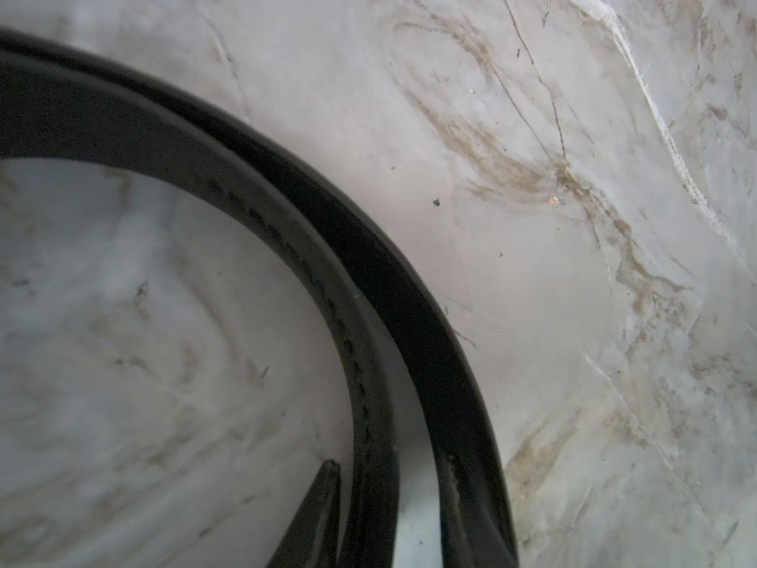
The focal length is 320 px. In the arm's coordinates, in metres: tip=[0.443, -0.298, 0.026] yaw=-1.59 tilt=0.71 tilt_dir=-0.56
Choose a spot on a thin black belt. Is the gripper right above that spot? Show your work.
Thin black belt: at (26, 97)
Where the gripper would land: (374, 470)
Gap right in the picture ≈ -0.083 m
Gap up in the picture ≈ 0.085 m
Picture right, in the arm's axes = (cos(yaw), sin(yaw)) = (cos(-1.59), sin(-1.59)) = (-0.019, -1.000)
Picture up, in the arm's axes = (-sin(yaw), cos(yaw)) = (1.000, -0.019)
Move = gap right × picture right + gap up × picture up = -0.083 × (-0.019, -1.000) + 0.085 × (1.000, -0.019) = (0.087, 0.081) m
Target = tip + move = (0.443, -0.298) + (0.087, 0.081) = (0.530, -0.217) m
Length of the move = √(0.087² + 0.081²) = 0.119 m
Lined up (within 0.02 m)? 0.119 ≥ 0.02, so no
